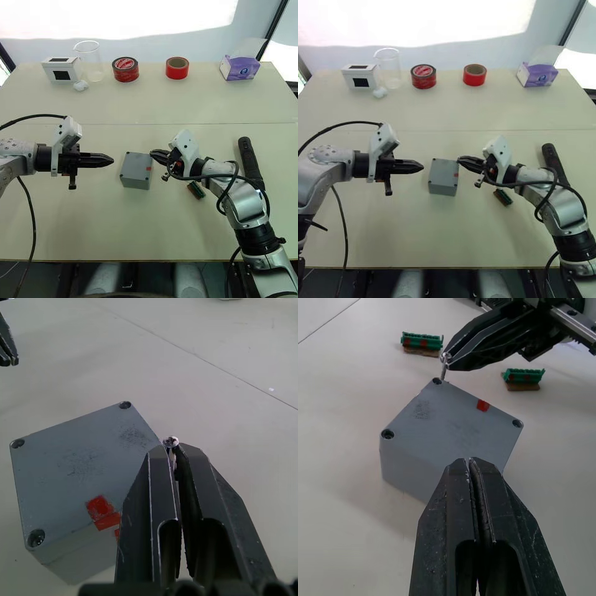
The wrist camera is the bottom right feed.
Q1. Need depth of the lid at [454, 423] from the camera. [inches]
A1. approx. 6.6 inches

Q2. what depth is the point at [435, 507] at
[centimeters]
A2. approx. 6.8 centimeters

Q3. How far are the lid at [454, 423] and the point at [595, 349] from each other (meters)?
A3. approx. 0.096 meters

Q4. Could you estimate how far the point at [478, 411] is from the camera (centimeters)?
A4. approx. 17.5 centimeters

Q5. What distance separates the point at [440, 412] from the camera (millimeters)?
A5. approx. 168 millimeters

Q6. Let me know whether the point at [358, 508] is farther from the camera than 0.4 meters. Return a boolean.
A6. false

